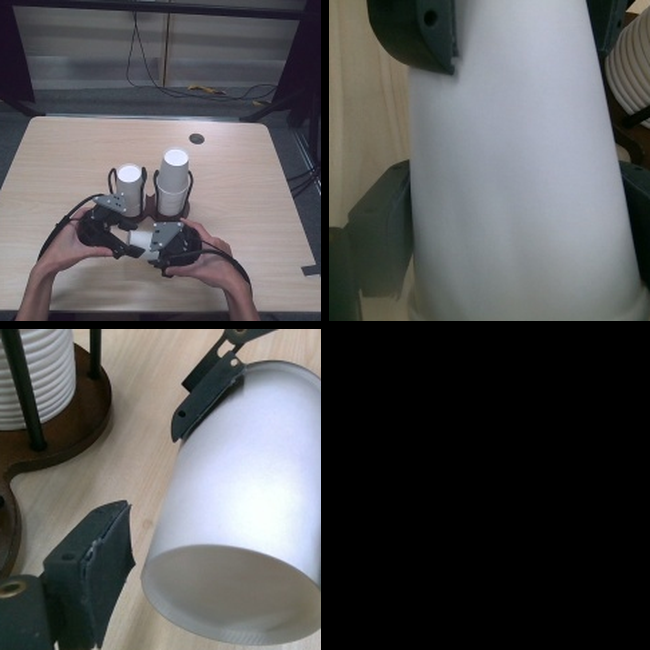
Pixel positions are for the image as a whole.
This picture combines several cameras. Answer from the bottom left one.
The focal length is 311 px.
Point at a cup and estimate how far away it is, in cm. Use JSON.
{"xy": [249, 506], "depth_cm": 8.0}
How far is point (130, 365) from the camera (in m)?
0.229
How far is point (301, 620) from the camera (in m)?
0.088
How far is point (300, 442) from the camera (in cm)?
10.0
